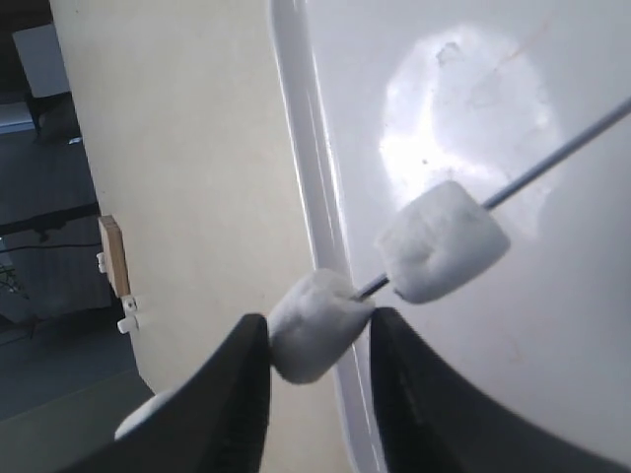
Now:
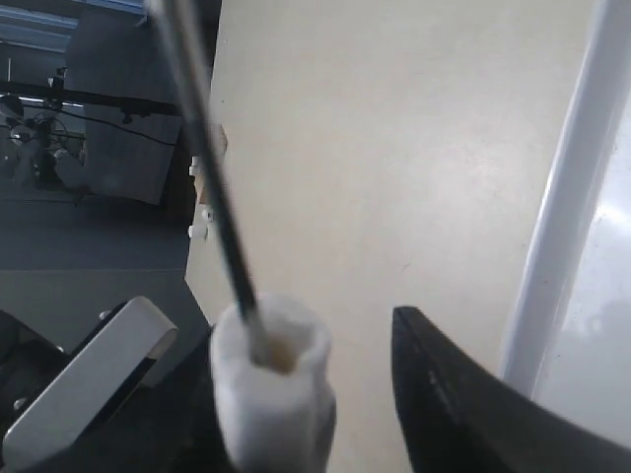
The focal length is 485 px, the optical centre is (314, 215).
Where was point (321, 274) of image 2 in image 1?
[218, 327]
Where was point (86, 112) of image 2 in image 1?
[6, 244]
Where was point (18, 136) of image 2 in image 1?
out of view
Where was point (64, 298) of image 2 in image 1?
[45, 435]
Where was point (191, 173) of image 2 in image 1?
[103, 271]
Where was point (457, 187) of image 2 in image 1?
[265, 210]
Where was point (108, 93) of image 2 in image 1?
[21, 217]
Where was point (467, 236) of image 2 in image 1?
[286, 250]
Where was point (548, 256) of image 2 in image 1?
[327, 250]
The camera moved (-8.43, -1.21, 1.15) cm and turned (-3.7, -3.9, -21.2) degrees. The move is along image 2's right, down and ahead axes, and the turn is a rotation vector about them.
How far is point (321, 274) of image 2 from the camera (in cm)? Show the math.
Same point in image 1: (218, 327)
Lens distortion: small
With the camera's turn undone = (218, 327) rotated by (3.7, 3.9, 21.2) degrees = (225, 259)
Shift in x = 225 − 321 = -96 px
Pixels from centre = 225 − 314 = -89 px
Depth = (focal length × move right − pixels from centre × move ahead) / shift = (485 × (-8.43) − (-89) × 1.15) / (-96) = (-4088.55 − (-102.35)) / (-96) = -3986.2 / (-96) = 41.5 cm
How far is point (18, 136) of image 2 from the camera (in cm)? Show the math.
Same point in image 1: out of view, so can't triangulate
Depth by eye ≈ 272.0 cm
